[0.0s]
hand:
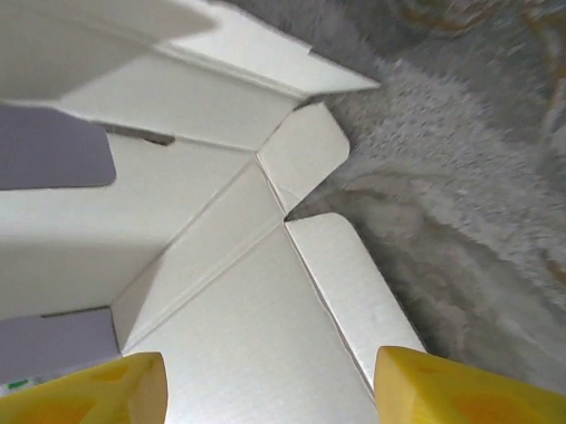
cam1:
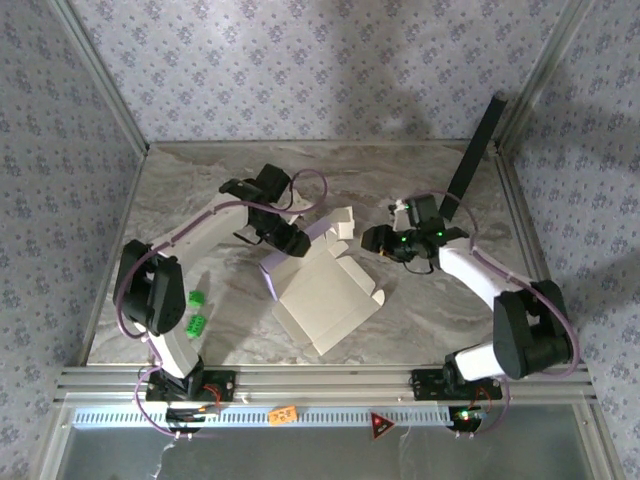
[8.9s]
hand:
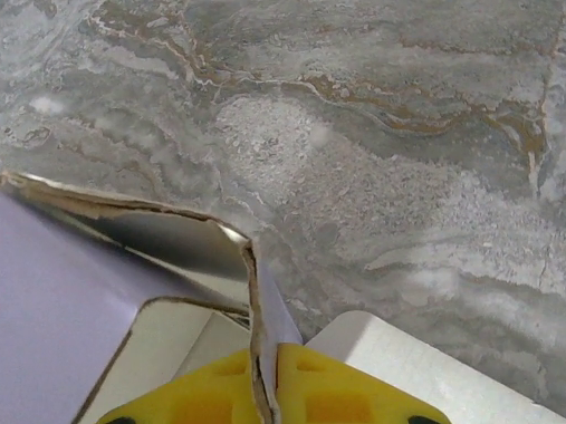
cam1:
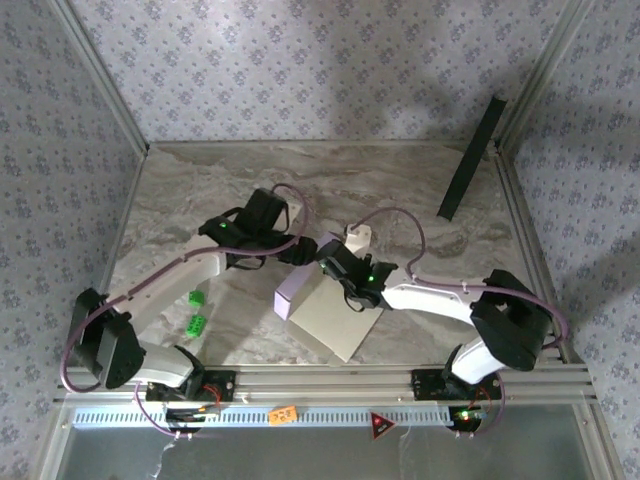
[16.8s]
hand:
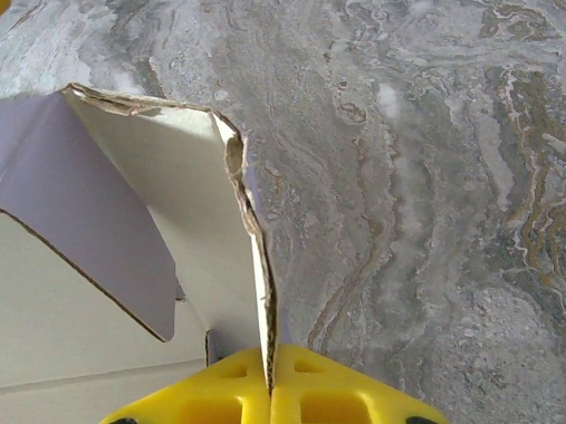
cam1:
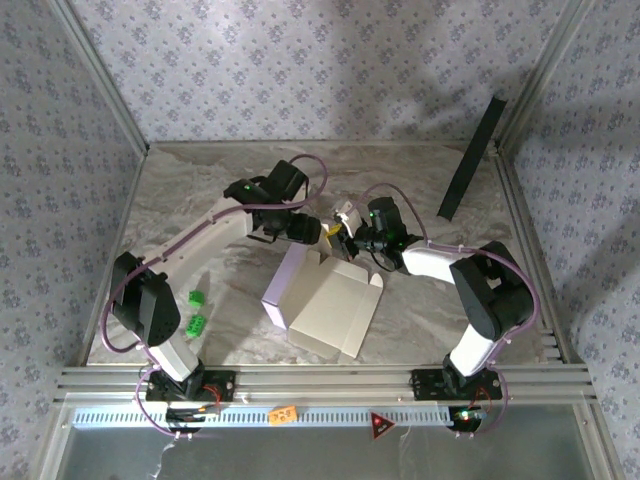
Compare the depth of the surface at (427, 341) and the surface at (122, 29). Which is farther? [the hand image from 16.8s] The surface at (122, 29)
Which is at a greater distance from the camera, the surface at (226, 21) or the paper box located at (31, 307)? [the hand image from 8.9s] The surface at (226, 21)
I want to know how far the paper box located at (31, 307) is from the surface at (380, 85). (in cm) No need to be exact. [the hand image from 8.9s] 21 cm
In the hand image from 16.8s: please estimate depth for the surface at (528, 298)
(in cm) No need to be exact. 20 cm
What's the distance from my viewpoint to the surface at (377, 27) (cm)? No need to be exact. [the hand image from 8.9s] 25 cm
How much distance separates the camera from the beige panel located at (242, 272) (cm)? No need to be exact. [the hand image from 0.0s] 24 cm
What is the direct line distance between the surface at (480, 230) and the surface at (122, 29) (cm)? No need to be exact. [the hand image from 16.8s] 34 cm
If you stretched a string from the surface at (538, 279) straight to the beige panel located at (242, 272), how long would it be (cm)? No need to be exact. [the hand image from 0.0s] 14 cm
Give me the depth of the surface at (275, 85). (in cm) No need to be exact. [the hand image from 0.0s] 19 cm
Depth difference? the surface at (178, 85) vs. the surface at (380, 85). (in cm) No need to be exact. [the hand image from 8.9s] 4 cm
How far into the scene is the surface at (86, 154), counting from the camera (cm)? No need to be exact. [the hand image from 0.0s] 15 cm
